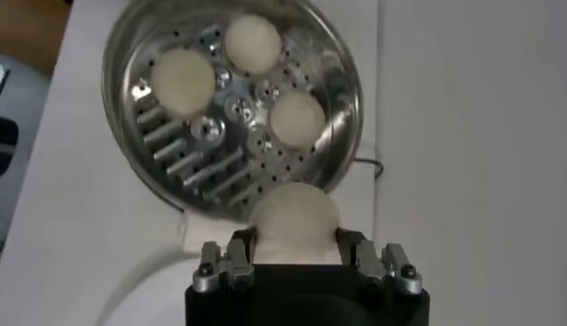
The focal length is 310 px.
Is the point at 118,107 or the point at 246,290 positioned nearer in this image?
the point at 246,290

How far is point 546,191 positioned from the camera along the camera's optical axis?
0.79 meters

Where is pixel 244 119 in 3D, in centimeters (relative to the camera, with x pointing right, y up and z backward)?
(-5.3, 5.9, -41.9)

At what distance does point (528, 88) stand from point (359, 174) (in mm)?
607

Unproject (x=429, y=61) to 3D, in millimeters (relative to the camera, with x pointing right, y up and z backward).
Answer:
(350, 242, -740)

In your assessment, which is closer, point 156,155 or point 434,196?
point 156,155

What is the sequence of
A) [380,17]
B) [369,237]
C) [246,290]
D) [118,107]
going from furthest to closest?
[380,17], [369,237], [118,107], [246,290]

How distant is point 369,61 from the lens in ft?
2.23

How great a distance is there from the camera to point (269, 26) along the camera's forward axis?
1.352 feet

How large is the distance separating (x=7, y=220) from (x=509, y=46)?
1.51 m

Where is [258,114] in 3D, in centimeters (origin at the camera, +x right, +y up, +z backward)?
(-3.4, 6.7, -42.6)

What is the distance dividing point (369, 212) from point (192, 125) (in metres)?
0.39

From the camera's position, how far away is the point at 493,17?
0.85 m

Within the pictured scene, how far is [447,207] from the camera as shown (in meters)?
0.68

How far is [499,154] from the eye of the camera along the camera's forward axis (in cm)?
76.3

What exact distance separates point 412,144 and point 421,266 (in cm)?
25.6

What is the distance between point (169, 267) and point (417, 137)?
22.13 inches

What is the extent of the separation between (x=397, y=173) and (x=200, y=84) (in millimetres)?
451

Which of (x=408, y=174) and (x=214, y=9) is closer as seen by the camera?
(x=214, y=9)

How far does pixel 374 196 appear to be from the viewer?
2.034 ft

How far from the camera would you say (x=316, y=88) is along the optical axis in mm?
446

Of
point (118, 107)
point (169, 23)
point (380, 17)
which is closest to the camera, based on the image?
point (118, 107)

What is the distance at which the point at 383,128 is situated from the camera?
65.9 cm
